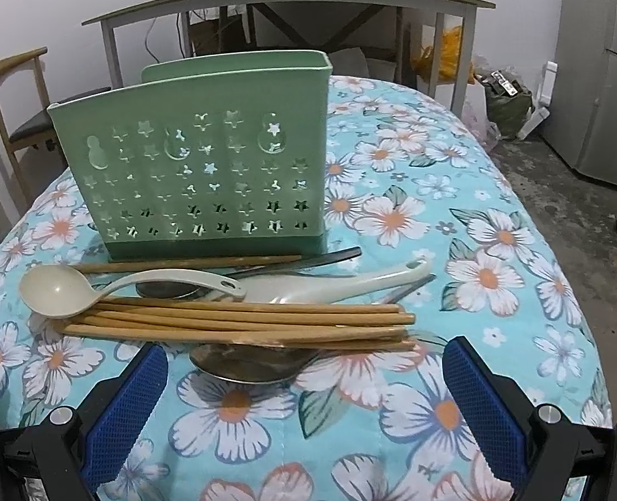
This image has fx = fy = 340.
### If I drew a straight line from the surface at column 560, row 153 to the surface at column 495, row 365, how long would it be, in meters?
2.053 meters

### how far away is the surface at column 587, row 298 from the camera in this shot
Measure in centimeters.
83.3 centimeters

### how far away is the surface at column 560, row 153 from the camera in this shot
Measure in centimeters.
155.4 centimeters

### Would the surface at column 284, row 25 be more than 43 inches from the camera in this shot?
Yes

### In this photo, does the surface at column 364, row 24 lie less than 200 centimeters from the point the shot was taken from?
Yes

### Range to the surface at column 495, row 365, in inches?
7.1 inches

